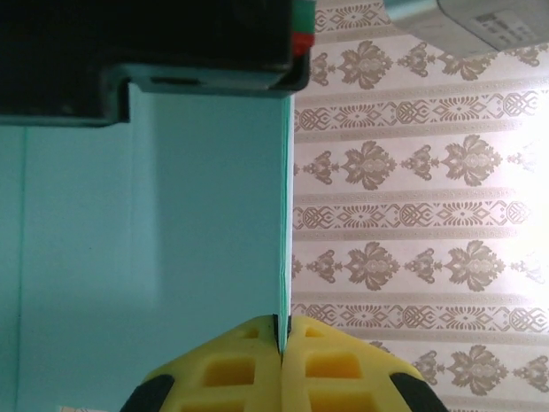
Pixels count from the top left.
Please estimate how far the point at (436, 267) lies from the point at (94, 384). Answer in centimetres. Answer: around 43.4 centimeters
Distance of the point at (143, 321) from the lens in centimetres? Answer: around 16.3 centimeters
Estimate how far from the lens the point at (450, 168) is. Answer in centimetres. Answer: around 46.6 centimeters
